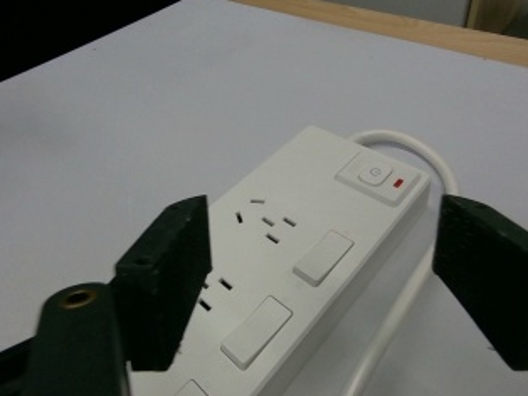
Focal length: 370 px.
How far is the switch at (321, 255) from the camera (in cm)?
17.2
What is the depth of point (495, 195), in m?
0.210
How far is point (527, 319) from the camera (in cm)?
7.0
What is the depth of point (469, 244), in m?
0.087
